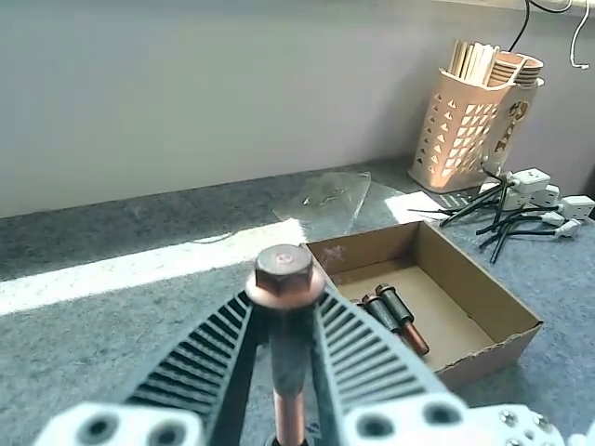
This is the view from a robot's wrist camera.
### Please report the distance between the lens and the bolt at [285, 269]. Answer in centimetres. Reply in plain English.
I'd estimate 10.9 cm.

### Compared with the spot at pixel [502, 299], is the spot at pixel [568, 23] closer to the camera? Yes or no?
no

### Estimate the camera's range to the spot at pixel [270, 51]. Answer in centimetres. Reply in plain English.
About 48.4 cm.

